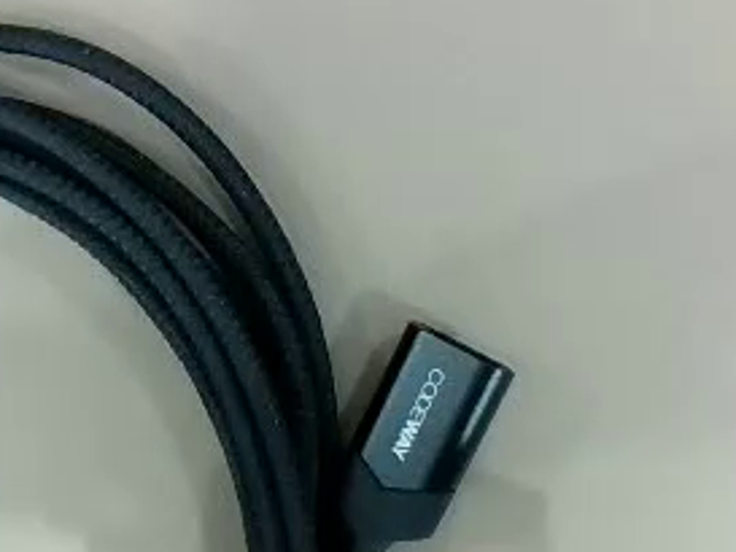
Based on this photo, what's the distance between the surface at [330, 413] and the surface at [211, 311] (inches)?

About 1.0 inches apart.

please estimate depth for the surface at [211, 311]
Use inches.

Somewhere near 5.3 inches.

At what distance from the camera does the surface at [597, 25] appear (inches)?

That's 5.6 inches.

What's the distance to the surface at [330, 413] from the camera position (inches)?

It's roughly 5.7 inches from the lens.

8 inches — is the surface at [713, 343] closer than that to the camera? Reply YES or NO.

YES

